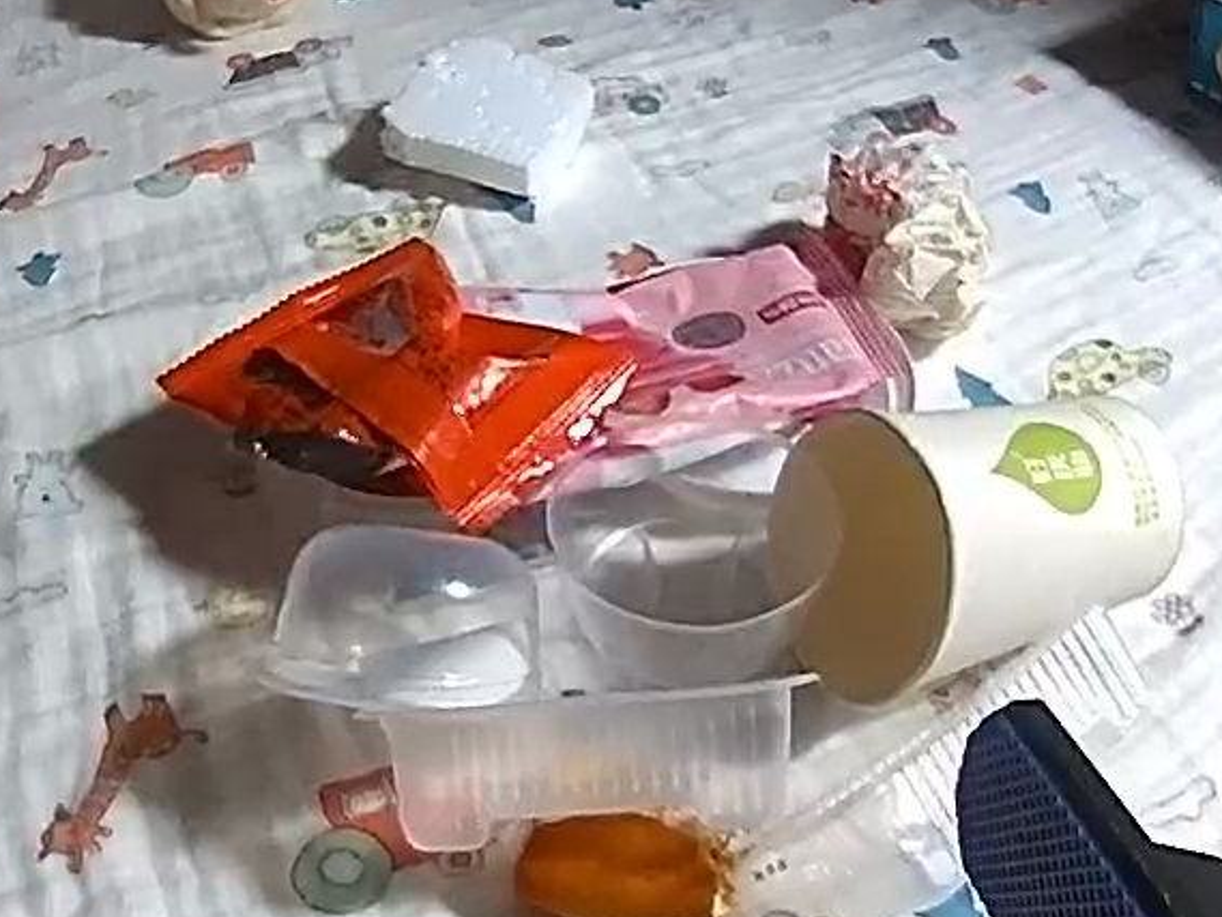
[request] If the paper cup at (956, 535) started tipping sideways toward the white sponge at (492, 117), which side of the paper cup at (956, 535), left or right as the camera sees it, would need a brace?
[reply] Left.
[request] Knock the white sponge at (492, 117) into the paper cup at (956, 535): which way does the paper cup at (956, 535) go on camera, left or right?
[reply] Right.
